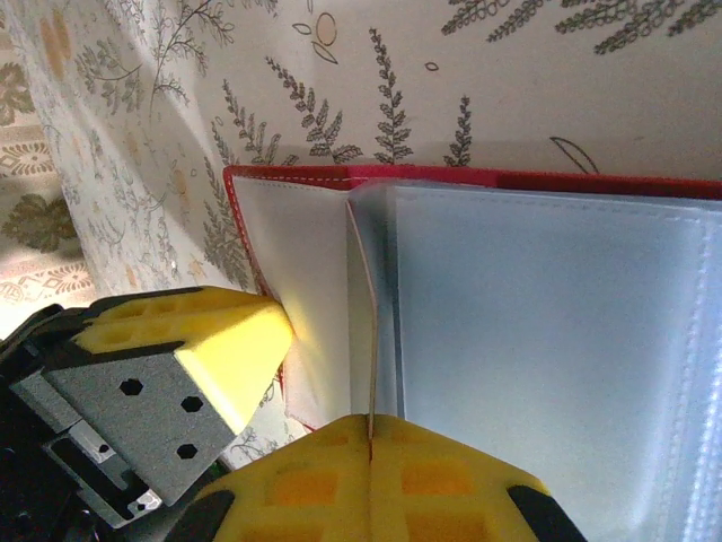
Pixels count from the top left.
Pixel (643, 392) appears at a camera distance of 2.8 inches.
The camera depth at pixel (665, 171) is 2.5 inches.
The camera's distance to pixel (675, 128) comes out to 2.4 inches.
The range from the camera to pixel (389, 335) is 4.4 inches.
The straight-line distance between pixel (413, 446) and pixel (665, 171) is 2.3 inches.
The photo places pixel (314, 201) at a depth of 4.9 inches.
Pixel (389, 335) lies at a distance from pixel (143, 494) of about 4.1 inches.
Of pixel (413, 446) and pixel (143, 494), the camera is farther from pixel (143, 494).
